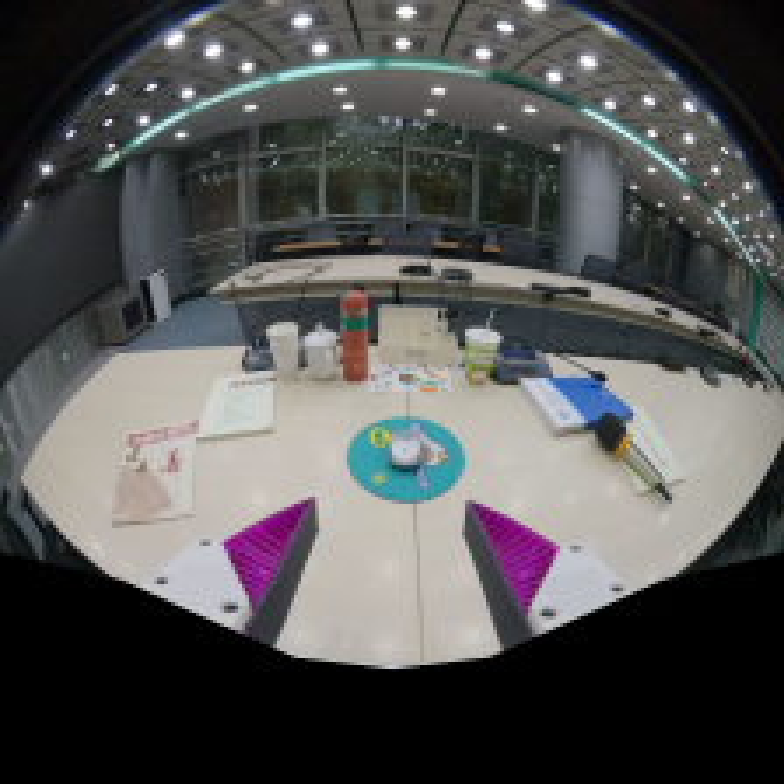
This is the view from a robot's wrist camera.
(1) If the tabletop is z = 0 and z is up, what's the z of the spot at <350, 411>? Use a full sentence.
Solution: Measured up from the tabletop, the spot at <350, 411> is at 0 millimeters.
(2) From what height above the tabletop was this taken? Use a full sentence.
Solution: The lens's height over the tabletop is 419 millimeters.
